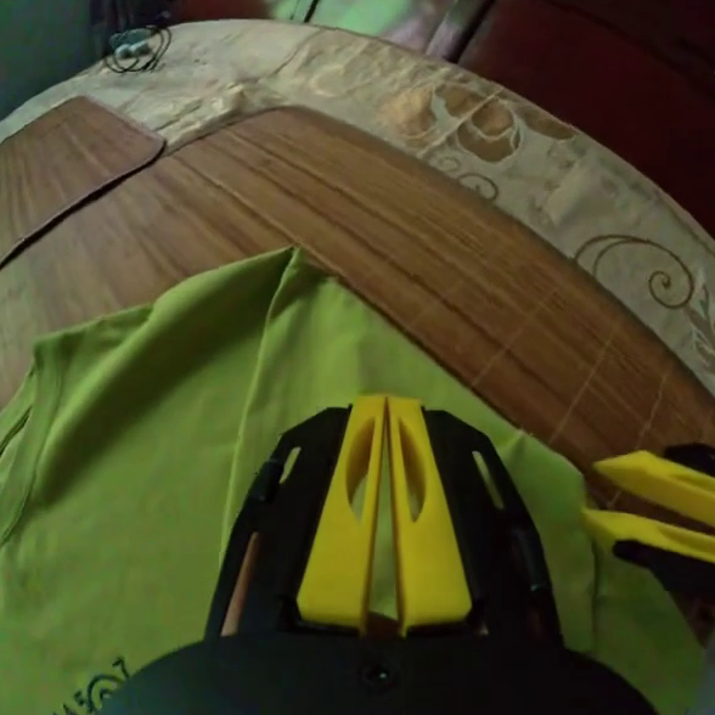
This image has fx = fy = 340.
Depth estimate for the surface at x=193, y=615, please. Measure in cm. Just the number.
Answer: 17.7
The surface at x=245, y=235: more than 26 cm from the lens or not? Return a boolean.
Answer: True
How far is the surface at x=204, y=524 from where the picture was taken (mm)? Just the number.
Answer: 211
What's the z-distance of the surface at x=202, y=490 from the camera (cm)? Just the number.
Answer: 22.3
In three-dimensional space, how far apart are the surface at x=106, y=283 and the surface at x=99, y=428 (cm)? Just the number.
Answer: 17.2
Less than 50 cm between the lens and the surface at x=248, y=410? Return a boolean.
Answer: True
